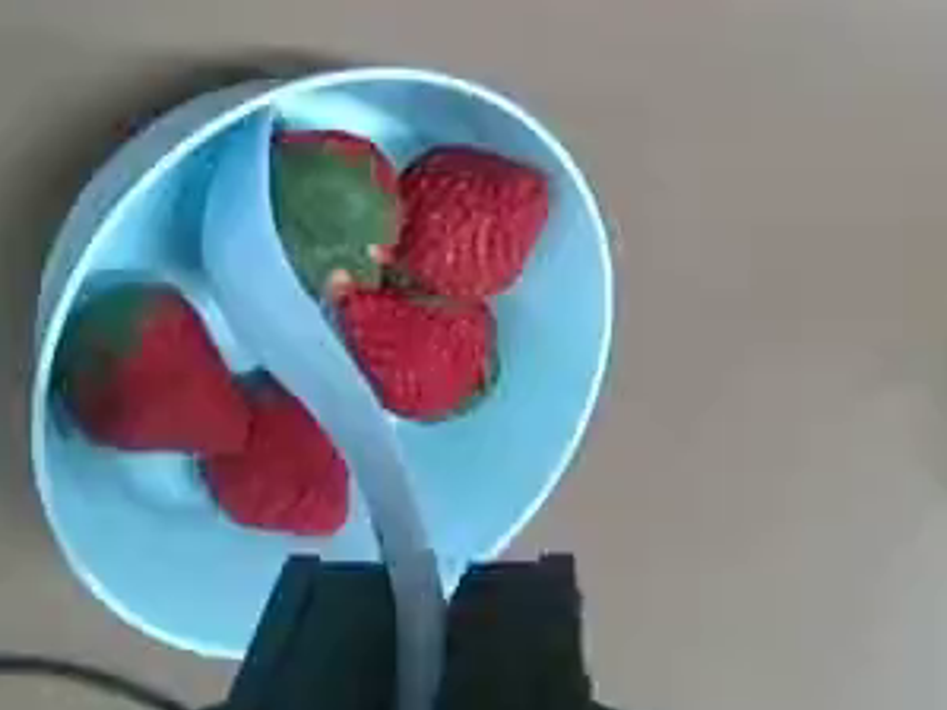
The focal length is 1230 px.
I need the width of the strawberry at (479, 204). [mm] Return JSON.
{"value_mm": 28}
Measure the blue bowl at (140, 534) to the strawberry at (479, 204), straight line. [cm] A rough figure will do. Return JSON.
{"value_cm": 9}
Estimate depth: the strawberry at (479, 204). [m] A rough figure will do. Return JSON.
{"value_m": 0.25}
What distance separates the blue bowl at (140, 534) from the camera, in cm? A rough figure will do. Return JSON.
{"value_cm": 24}
